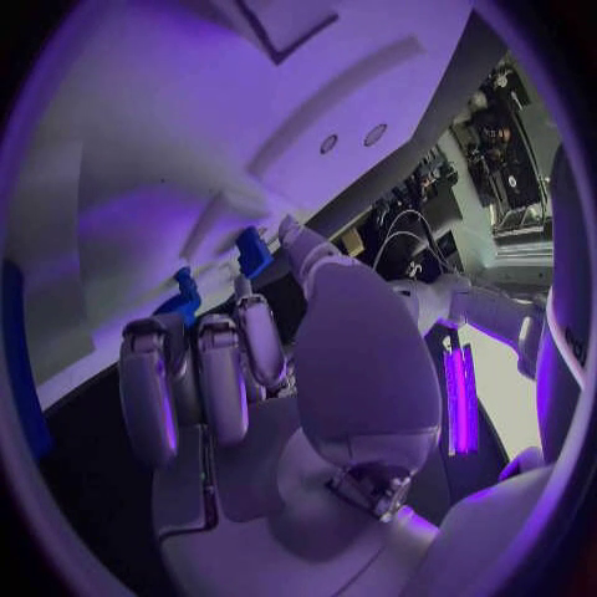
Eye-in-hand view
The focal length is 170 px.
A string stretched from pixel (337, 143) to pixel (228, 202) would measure 3 in.
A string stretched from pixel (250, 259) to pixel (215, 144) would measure 3 in.
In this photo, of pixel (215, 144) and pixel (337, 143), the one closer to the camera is pixel (215, 144).
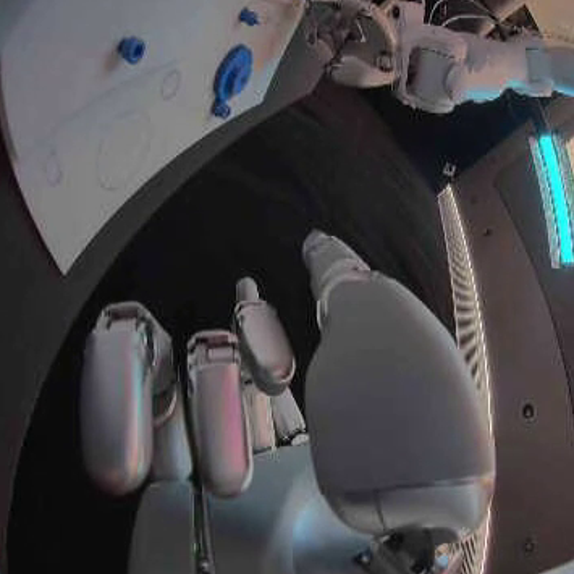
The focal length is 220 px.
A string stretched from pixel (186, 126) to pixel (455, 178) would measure 131 in.
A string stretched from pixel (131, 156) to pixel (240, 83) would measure 6 in.
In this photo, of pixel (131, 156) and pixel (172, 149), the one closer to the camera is pixel (131, 156).
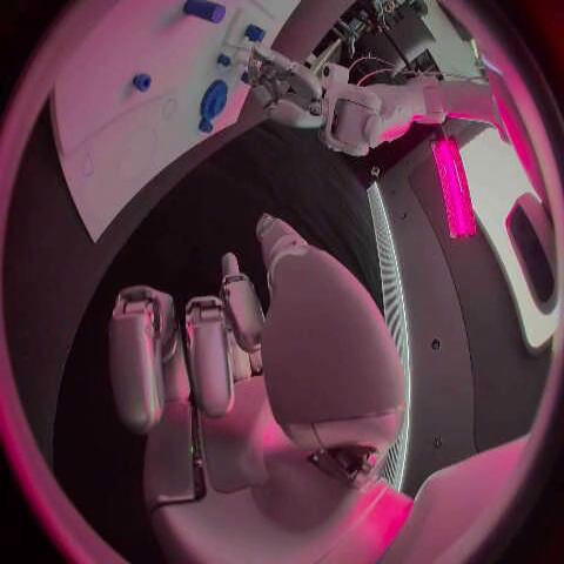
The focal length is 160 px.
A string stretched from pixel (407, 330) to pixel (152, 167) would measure 70 in.
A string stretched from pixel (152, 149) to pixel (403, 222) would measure 94 in.
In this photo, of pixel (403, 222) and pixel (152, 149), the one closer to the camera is pixel (152, 149).
